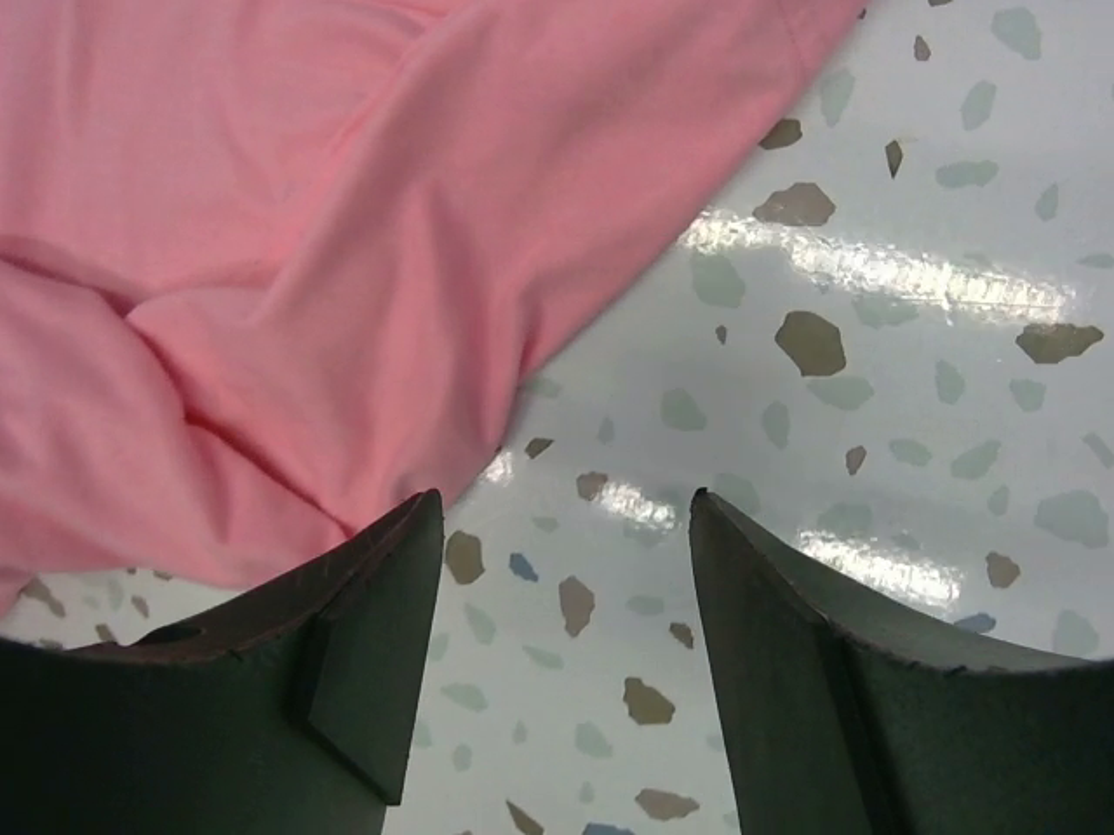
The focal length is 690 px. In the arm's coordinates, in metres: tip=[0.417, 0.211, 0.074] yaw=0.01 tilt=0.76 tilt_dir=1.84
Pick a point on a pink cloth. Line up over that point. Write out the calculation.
Pink cloth: pixel (338, 242)
Going straight down, the gripper lands at: (616, 456)
Offset right in the picture ≈ -0.074 m
Offset up in the picture ≈ 0.063 m
Picture right, in the arm's axes = (cos(yaw), sin(yaw)) = (cos(0.01), sin(0.01)) = (1.000, 0.010)
Picture up, in the arm's axes = (-sin(yaw), cos(yaw)) = (-0.010, 1.000)
Move = offset right × picture right + offset up × picture up = -0.074 × (1.000, 0.010) + 0.063 × (-0.010, 1.000) = (-0.075, 0.062) m
New position = tip + move = (0.417, 0.211) + (-0.075, 0.062) = (0.342, 0.273) m
Distance to move = √((-0.075)² + 0.062²) = 0.097 m
Lined up already (within 0.02 m)? 0.097 ≥ 0.02, so no
